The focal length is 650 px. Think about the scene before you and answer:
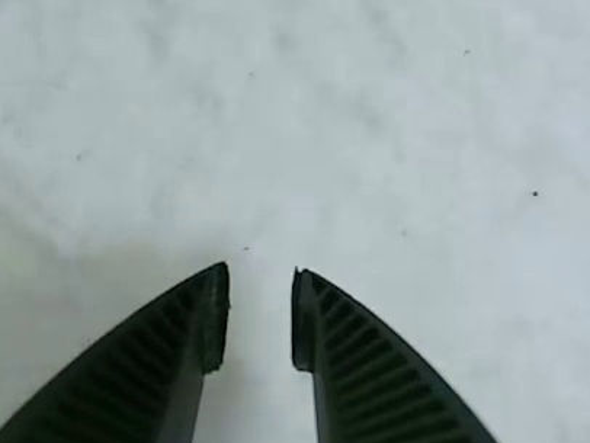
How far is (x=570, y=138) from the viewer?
0.537 feet

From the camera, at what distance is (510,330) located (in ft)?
0.506

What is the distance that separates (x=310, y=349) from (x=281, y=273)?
0.102 ft

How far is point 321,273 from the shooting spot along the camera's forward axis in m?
0.153

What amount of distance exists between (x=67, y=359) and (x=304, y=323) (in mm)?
57

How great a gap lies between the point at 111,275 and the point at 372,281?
60 mm

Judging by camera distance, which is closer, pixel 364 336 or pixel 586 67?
pixel 364 336

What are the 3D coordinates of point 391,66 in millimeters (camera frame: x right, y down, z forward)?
(24, -39, 163)

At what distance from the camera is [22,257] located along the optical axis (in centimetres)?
14.8

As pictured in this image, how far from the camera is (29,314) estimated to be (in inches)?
5.75

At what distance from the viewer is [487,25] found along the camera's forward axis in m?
0.167

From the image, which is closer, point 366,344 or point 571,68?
point 366,344

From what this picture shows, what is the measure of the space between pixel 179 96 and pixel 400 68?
0.180ft

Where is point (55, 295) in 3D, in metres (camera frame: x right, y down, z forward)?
(-0.054, 0.017, 0.147)

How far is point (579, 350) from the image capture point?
0.155 metres

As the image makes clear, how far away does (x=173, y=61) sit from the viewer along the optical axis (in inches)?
6.23

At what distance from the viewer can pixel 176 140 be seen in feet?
0.508

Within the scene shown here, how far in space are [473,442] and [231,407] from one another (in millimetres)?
68

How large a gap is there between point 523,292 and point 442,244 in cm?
2.2

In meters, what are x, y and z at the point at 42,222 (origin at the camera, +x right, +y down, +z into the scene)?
(-0.058, 0.000, 0.149)

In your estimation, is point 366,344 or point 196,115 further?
point 196,115
